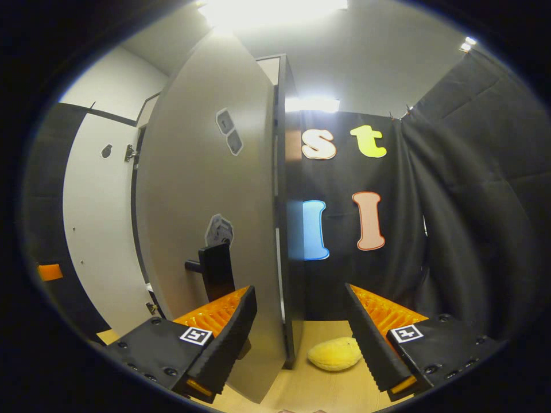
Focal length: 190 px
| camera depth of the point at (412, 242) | 0.70m. |
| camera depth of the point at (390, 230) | 0.75m. |
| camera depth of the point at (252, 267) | 0.23m. |
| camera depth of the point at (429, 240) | 0.64m. |
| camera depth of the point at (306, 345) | 0.54m. |
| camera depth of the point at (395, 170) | 0.80m. |
